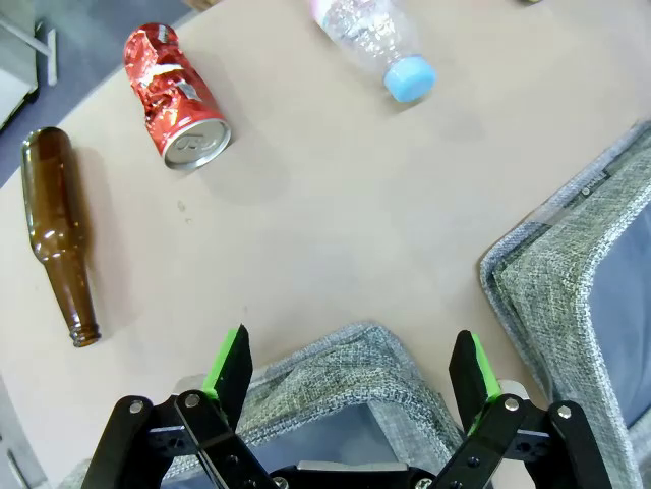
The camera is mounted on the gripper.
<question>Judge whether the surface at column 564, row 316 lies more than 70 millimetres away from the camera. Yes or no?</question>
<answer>Yes.</answer>
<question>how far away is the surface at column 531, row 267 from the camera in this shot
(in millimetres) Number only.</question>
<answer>160</answer>
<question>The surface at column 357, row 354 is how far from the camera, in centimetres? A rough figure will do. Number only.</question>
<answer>20</answer>
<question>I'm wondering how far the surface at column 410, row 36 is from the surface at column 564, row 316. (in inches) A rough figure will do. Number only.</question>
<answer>9</answer>
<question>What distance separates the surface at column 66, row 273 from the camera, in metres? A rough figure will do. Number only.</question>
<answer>0.25</answer>
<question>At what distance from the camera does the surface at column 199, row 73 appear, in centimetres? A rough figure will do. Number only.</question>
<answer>28</answer>
